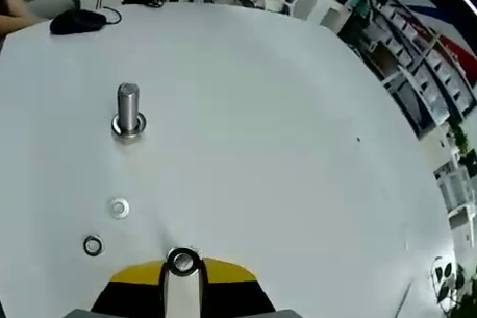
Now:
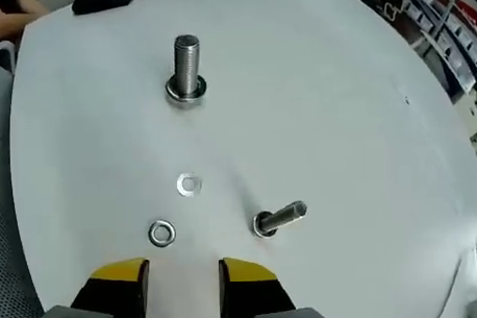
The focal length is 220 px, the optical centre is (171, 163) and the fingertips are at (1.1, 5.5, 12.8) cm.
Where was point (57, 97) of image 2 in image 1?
[24, 117]
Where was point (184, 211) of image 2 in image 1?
[113, 229]
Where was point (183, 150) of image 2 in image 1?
[120, 180]
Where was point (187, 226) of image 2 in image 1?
[115, 241]
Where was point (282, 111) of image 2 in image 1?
[215, 149]
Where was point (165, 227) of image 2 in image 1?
[96, 240]
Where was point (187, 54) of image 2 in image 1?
[128, 101]
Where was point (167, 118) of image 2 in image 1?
[109, 150]
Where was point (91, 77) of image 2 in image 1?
[54, 103]
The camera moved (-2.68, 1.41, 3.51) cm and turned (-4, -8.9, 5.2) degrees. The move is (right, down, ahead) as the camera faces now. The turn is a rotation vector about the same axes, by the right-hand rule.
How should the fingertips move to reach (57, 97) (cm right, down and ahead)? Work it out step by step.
Same point in image 1: (24, 117)
Lens distortion: too large to triangulate
Depth by eye: about 21.4 cm
Right of the camera: about -12.7 cm
Down from the camera: about -7.3 cm
Offset = (right, down, depth) - fingertips = (-12.7, -7.3, 21.4) - (1.1, 5.5, 12.8) = (-13.8, -12.8, 8.6) cm
Is that point where the fingertips would close? no
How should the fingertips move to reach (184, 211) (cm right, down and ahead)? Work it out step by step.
Same point in image 1: (113, 229)
Lens distortion: too large to triangulate
Depth by eye: about 16.0 cm
Right of the camera = (x - centre x) * depth / focal length = (184 - 171) * 16.0 / 220 = 0.9 cm
Down from the camera = (y - centre y) * depth / focal length = (211 - 163) * 16.0 / 220 = 3.5 cm
Offset = (right, down, depth) - fingertips = (0.9, 3.5, 16.0) - (1.1, 5.5, 12.8) = (-0.2, -2.0, 3.2) cm
Is that point where the fingertips would close? no
